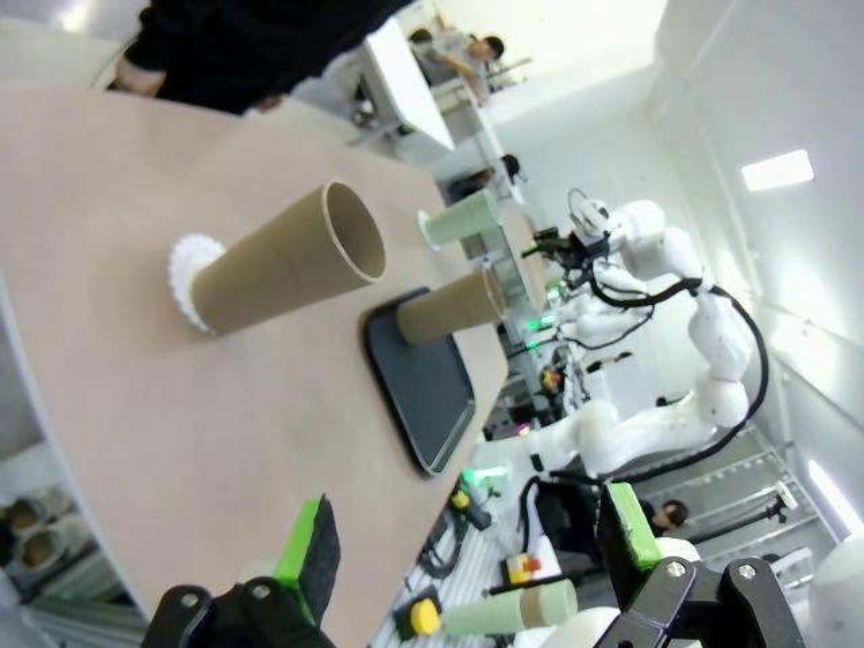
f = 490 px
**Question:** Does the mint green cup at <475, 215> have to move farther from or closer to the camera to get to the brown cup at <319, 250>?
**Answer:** closer

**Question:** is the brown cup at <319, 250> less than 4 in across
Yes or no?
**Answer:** yes

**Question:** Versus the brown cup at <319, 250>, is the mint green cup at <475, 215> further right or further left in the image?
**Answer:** right

